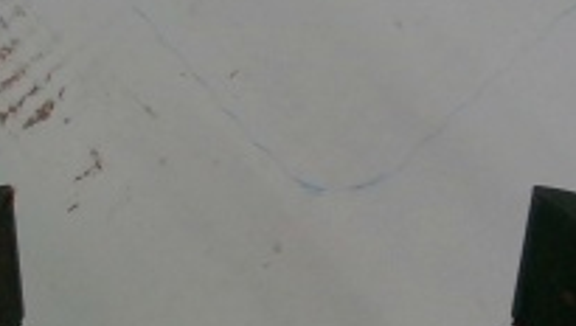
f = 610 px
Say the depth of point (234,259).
10.4 inches
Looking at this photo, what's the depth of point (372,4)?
11.7 inches
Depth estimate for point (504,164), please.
11.1 inches
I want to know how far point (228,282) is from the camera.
10.3 inches
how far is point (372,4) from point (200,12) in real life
3.2 inches
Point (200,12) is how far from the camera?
11.4 inches
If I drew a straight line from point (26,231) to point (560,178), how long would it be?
9.3 inches
